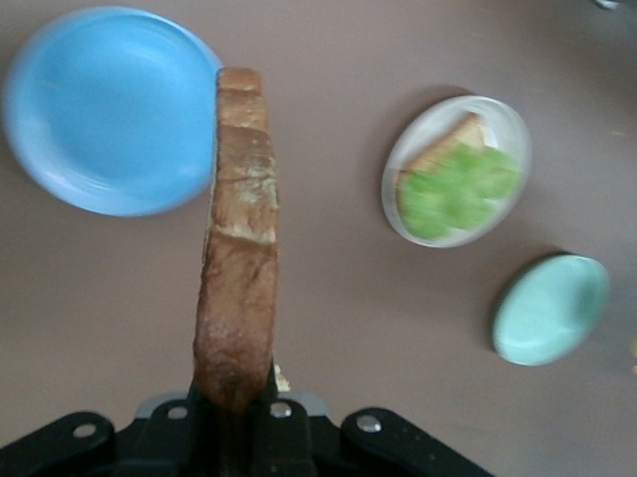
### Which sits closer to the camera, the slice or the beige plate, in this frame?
The nearer one is the slice.

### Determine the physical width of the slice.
Something like 18 millimetres.

